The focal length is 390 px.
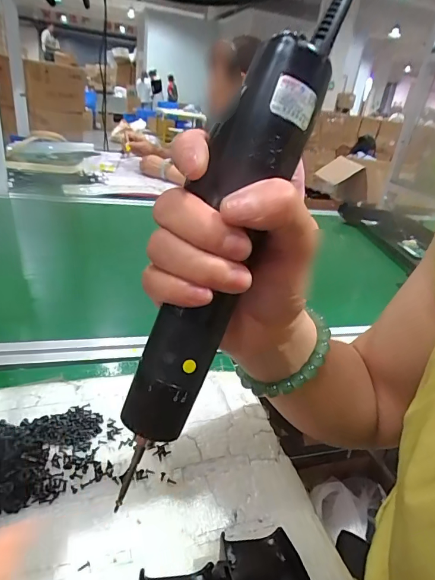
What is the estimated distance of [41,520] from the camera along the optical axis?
25.4cm

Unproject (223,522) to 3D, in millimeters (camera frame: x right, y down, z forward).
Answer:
(4, 161, 267)

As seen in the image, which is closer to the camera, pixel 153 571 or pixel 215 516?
pixel 153 571

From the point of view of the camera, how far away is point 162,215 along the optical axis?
179 mm

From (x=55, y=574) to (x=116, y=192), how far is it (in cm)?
92.5

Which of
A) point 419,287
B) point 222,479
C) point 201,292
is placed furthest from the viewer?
point 222,479

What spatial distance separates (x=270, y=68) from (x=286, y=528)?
281mm

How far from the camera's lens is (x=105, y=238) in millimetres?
810

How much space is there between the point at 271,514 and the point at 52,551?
0.146 m

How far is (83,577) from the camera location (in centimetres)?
22.8

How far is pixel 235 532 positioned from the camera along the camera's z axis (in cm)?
26.2

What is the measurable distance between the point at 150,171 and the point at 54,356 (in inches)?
36.09

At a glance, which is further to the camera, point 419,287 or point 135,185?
point 135,185

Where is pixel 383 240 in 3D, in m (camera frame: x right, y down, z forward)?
(0.452, -0.135, 1.072)

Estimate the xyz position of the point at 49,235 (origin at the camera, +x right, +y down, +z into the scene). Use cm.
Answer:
(-32.8, -10.6, 76.9)

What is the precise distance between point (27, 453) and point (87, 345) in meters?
0.168

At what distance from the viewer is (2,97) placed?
221.7 cm

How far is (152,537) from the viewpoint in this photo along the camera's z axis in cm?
25.4

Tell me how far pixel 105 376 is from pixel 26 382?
74 millimetres

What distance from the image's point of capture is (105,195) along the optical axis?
102.2 cm

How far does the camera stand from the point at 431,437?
0.180 m

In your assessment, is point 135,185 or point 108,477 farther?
point 135,185

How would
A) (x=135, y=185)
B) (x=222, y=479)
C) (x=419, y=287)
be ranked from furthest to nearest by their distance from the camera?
1. (x=135, y=185)
2. (x=222, y=479)
3. (x=419, y=287)
